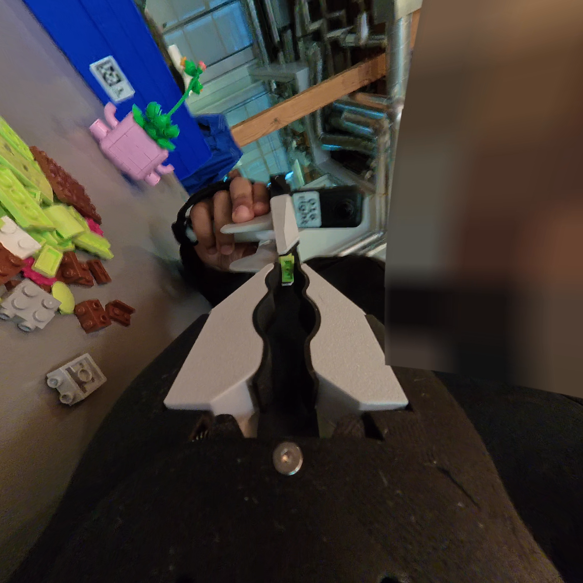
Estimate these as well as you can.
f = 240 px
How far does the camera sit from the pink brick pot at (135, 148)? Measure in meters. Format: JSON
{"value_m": 0.265}
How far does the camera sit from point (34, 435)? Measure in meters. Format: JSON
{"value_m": 0.087}
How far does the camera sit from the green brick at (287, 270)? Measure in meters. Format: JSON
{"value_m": 0.146}
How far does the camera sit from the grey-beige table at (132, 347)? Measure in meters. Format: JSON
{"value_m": 0.158}
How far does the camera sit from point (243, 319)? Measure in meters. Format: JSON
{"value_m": 0.093}
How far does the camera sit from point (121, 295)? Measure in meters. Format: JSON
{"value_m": 0.174}
